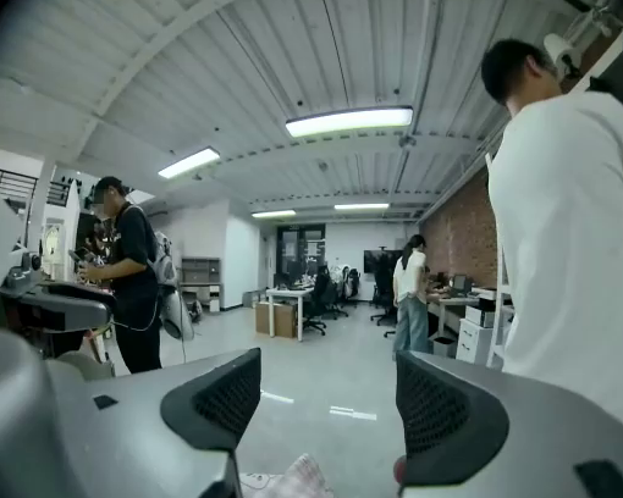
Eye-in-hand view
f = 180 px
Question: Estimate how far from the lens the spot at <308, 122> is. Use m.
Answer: It's about 1.62 m away.

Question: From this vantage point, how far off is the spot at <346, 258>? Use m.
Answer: The camera is 4.74 m from the spot at <346, 258>.

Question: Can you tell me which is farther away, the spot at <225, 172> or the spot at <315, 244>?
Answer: My answer is the spot at <315, 244>.

